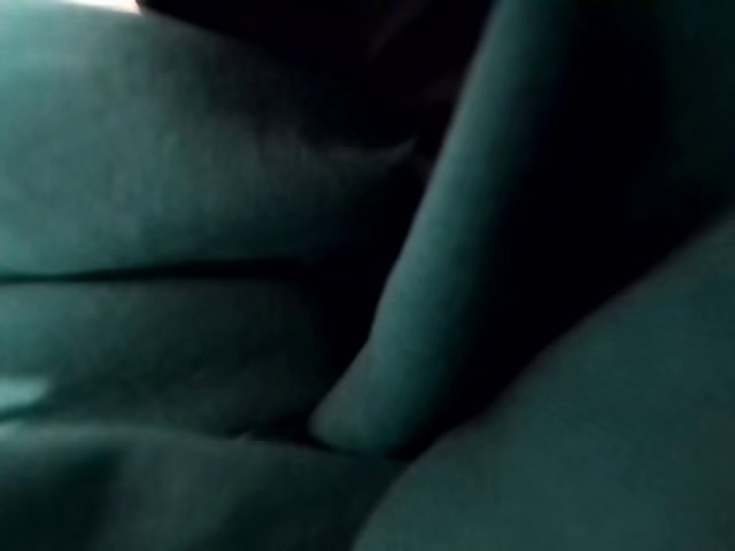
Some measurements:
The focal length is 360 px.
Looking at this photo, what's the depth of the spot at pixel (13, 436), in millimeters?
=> I'd say 64 mm.
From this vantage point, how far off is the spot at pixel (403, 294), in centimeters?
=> I'd say 5.8 cm.
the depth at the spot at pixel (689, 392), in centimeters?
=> Estimated at 3.8 cm.
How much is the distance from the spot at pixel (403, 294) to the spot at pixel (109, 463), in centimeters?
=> Roughly 6.0 cm.
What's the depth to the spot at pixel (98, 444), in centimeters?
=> Looks like 6.5 cm.
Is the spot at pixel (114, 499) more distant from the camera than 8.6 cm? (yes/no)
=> no
